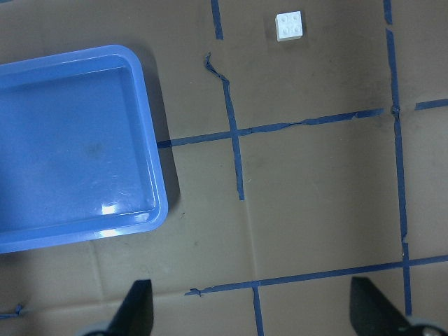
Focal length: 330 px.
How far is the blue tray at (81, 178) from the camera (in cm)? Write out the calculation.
Physical span ~ 26.3 cm
Edge pixels: (57, 55), (85, 239)
Apparent span = sqrt((85 - 57)**2 + (239 - 55)**2) = 186 px
Depth = focal length * physical span / apparent span = 330 * 26.3 / 186 = 46.7 cm
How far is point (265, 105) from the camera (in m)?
0.475
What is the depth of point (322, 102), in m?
0.473
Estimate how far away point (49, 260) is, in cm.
51.8
